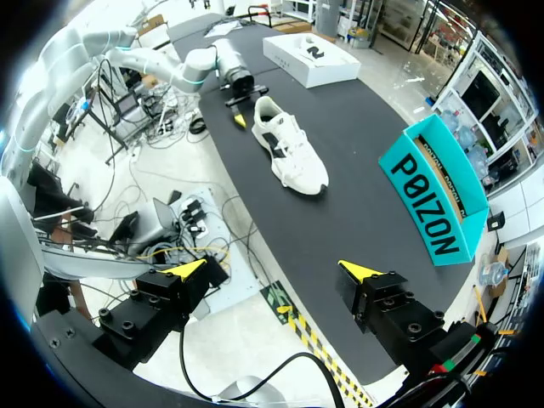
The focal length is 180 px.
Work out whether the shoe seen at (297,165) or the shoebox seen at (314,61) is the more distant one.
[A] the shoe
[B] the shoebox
B
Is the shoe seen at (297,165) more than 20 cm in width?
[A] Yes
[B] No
B
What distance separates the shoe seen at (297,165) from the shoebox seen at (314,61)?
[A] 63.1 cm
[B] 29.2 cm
A
